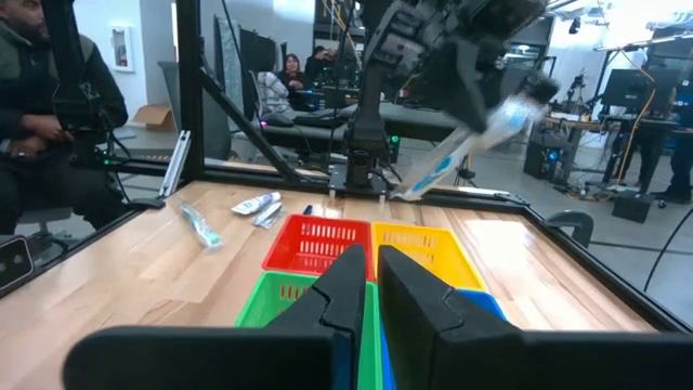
Q1. How far am I from the baskets at pixel <425, 243>, measured at the fingertips (inches)? A rough figure will do. Answer in JSON.
A1. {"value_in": 16}

